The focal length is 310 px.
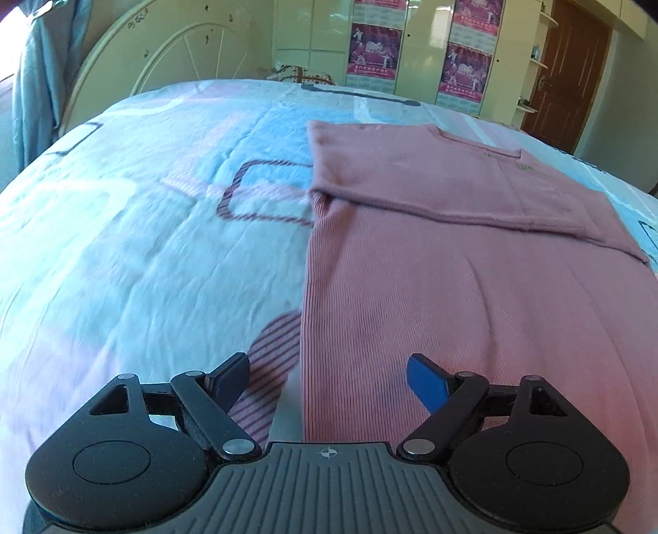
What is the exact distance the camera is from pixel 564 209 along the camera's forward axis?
32.9cm

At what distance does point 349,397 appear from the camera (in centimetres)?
14.9

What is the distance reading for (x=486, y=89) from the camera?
6.427 feet

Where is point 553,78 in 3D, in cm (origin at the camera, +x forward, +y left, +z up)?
(198.2, -228.6, 212.9)

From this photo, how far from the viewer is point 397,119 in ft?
1.506

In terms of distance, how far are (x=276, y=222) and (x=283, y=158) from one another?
4.70 inches

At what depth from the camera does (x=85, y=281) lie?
181mm

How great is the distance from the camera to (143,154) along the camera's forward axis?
1.015ft

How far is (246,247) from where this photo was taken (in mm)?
220

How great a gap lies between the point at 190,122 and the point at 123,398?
438mm

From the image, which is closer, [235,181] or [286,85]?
[235,181]

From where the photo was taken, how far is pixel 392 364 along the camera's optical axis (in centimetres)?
16.3

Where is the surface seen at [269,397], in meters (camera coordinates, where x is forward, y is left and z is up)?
(0.149, 0.031, -0.057)

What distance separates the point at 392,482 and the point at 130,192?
32.6 centimetres

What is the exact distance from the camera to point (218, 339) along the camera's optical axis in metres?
0.169

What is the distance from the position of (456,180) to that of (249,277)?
259 millimetres

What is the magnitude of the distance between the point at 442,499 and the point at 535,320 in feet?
0.656

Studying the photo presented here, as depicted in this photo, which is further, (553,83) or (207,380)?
(553,83)

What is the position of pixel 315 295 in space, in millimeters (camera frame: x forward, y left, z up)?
(192, 9, -6)

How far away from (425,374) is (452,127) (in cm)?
52.1

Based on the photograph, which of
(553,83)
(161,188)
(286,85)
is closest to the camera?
(161,188)

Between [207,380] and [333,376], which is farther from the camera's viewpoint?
[333,376]

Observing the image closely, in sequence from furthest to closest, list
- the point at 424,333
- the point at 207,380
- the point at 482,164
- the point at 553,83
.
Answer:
the point at 553,83 > the point at 482,164 > the point at 424,333 > the point at 207,380
